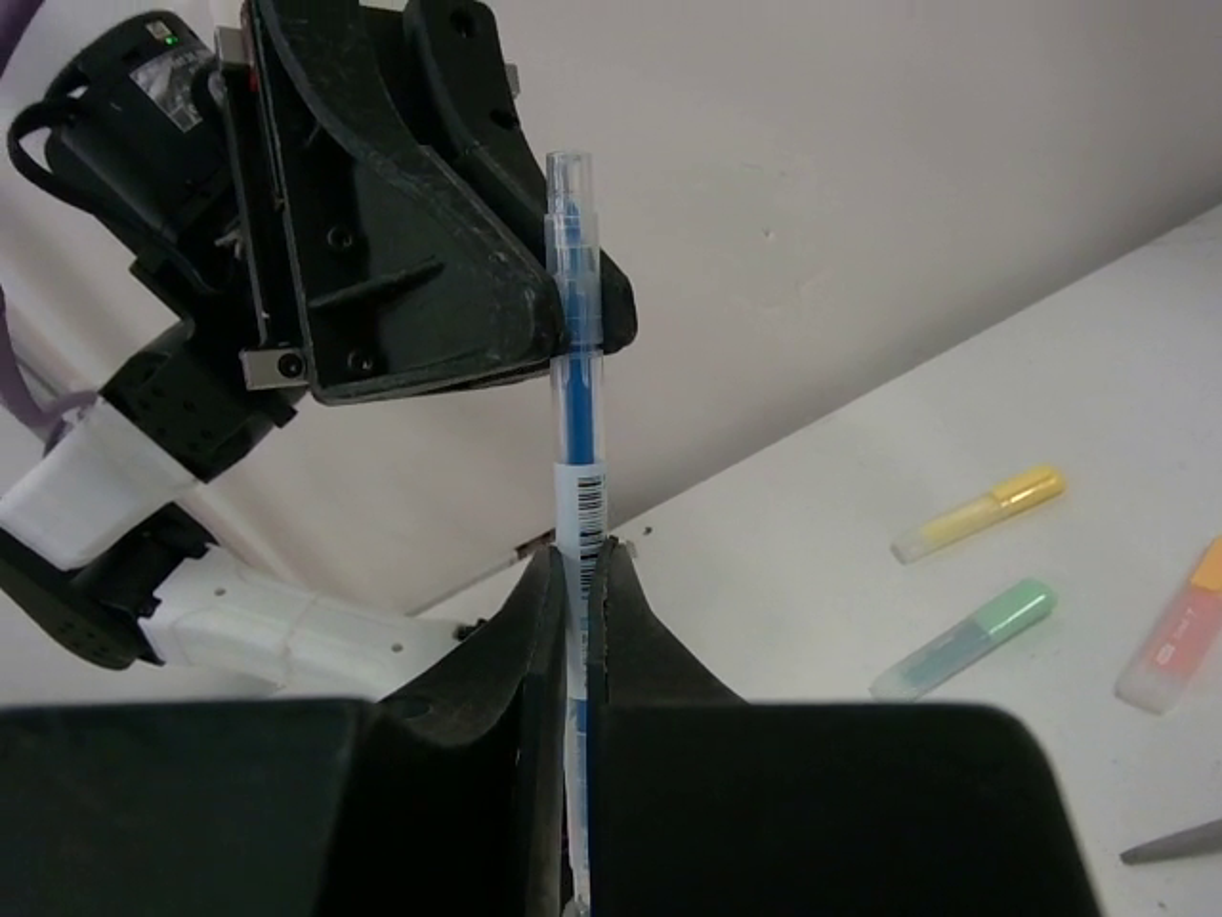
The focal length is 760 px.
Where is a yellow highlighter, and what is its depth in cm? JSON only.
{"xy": [978, 512], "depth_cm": 52.1}
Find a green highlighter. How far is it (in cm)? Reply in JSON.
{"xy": [965, 639], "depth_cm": 44.6}
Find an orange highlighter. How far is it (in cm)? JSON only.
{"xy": [1184, 635], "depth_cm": 38.9}
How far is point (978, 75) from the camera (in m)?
0.627
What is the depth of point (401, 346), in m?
0.175
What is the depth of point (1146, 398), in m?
0.534
